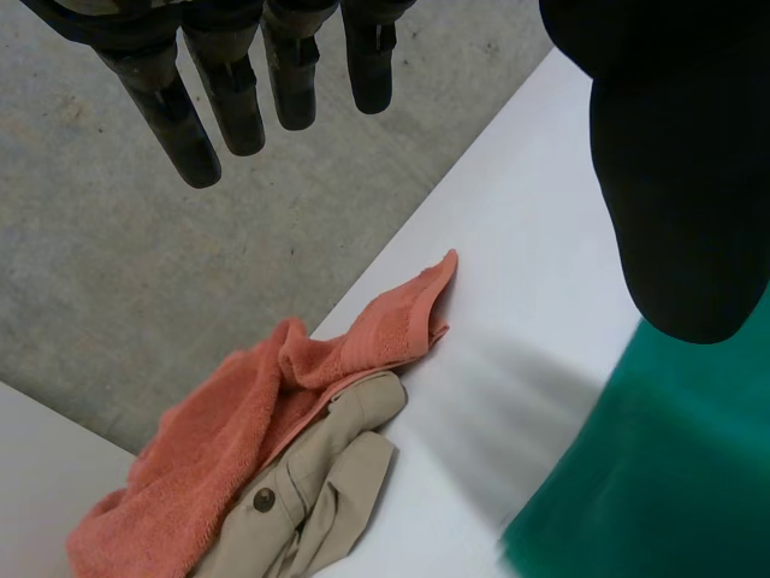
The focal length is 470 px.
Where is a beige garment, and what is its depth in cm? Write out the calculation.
Location: (319, 482)
Endpoints: (276, 460), (357, 539)
Apparent size = sqrt((357 - 276)^2 + (539 - 460)^2) = 113 px
Physical size ≈ 7.9 cm
Depth = focal length * physical size / apparent size = 470 * 7.9 / 113 = 32.9 cm
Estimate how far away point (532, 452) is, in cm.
25.0
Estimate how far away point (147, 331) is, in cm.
63.6
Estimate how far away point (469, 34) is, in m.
0.687
